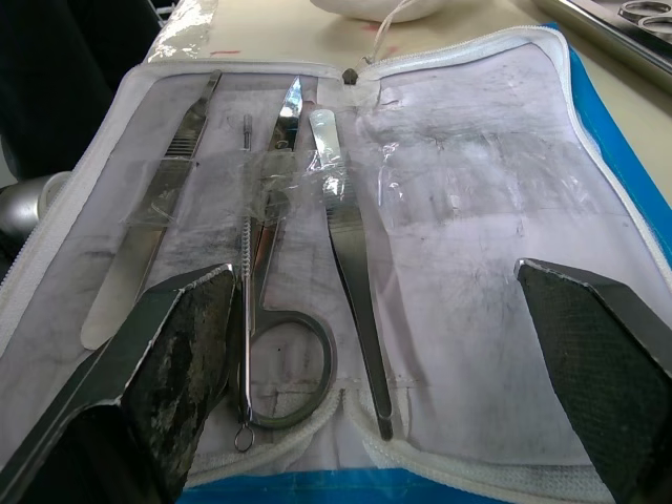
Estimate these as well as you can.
1. Estimate depth: the point at <551, 459>. Measure in cm. Leave out the unit.
7.2
2. Report the depth value at the point at <581, 67>. Measure in cm. Leave out the unit.
15.5
3. the depth at the point at <373, 144>? Measure in cm. Leave out the unit.
13.4
4. Relative to the camera, is the point at <424, 177> nearer than the point at <401, 275>?
No.
5. Estimate the camera's range to the point at <599, 268>. Measure in cm. Leave out the unit.
9.6
6. Give me the range from the camera to the point at <373, 285>. Measure in cm. Leave out the unit.
9.9
